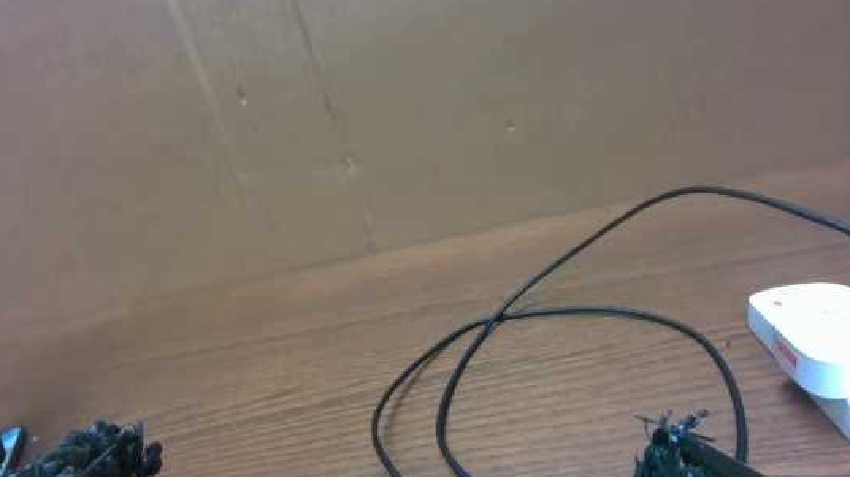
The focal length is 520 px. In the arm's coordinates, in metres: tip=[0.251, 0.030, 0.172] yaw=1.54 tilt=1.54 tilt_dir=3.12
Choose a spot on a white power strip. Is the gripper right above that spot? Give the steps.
White power strip: pixel (839, 346)
Going straight down, the gripper lands: below the picture
Offset right in the picture ≈ 0.196 m
Offset up in the picture ≈ 0.148 m
Picture right, in the arm's axes = (cos(yaw), sin(yaw)) = (cos(1.54), sin(1.54)) = (0.031, 1.000)
Picture up, in the arm's axes = (-sin(yaw), cos(yaw)) = (-1.000, 0.031)
Move = offset right × picture right + offset up × picture up = 0.196 × (0.031, 1.000) + 0.148 × (-1.000, 0.031) = (-0.142, 0.201) m
Target = tip + move = (0.251, 0.030) + (-0.142, 0.201) = (0.109, 0.231) m
Length of the move = √((-0.142)² + 0.201²) = 0.246 m
Lined up (within 0.02 m)? 0.246 ≥ 0.02, so no
